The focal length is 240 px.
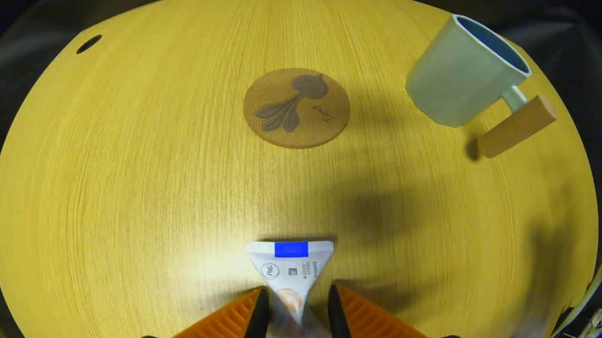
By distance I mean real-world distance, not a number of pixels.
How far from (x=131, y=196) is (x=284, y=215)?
0.119 m

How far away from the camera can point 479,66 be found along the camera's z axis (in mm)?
115

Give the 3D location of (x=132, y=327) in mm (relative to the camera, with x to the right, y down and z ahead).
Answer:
(-134, 136, 110)

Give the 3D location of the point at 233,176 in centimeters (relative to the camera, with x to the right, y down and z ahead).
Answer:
(-4.7, 0.5, 16.0)

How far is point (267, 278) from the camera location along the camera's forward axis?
110mm

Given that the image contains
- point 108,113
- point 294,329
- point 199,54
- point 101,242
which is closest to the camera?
point 294,329

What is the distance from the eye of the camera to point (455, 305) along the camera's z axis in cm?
13.6

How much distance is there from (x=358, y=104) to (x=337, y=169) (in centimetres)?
7.0

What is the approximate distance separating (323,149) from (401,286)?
5.03 inches

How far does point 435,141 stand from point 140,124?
258 mm

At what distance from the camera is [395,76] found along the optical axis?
0.211m

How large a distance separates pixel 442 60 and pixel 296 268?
0.192 metres

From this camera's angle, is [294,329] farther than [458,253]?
No

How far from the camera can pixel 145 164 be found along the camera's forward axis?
158 millimetres

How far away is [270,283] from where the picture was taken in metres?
0.108

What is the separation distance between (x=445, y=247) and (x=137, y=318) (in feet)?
0.822

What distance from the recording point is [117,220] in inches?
5.50

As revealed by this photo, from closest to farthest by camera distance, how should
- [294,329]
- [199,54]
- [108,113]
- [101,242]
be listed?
[294,329] < [101,242] < [108,113] < [199,54]

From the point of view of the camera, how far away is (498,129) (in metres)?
0.131

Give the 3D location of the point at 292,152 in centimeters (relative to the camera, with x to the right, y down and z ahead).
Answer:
(-0.6, -1.3, 17.0)

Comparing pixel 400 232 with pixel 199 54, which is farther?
pixel 199 54

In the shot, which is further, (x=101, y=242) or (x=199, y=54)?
(x=199, y=54)

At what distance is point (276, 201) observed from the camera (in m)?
0.156
